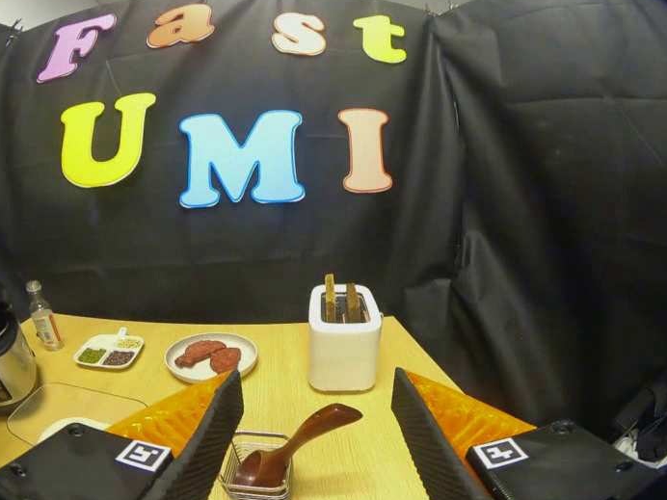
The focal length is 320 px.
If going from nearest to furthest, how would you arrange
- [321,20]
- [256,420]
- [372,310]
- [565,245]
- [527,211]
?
[256,420] < [372,310] < [565,245] < [527,211] < [321,20]

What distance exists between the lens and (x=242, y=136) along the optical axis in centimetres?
85.4

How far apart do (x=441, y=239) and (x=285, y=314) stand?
0.599 m

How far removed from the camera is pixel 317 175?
941 mm

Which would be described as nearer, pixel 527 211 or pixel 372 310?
pixel 372 310

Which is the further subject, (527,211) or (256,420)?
(527,211)

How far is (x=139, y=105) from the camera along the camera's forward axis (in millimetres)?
711

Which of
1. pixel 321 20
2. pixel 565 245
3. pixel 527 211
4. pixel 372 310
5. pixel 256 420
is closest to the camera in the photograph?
pixel 256 420

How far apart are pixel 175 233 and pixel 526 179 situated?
1.055m

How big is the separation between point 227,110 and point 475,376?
1.234m

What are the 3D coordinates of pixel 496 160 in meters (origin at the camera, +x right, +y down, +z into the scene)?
(0.528, -0.321, 0.854)

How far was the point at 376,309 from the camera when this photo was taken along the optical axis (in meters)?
0.542

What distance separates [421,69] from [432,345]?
1194mm

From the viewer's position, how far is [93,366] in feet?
1.582

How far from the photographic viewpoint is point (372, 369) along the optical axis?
0.498 m

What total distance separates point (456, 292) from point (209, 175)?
892 mm

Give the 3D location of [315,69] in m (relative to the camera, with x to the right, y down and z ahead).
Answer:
(-0.052, -0.704, 0.896)

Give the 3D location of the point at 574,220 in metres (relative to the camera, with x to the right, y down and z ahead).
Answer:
(0.636, -0.085, 0.622)

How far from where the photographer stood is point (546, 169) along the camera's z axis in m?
0.692

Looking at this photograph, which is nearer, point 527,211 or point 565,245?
point 565,245

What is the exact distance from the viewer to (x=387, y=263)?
1061 mm

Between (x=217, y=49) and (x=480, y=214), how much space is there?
1085mm

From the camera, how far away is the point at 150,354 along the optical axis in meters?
0.590
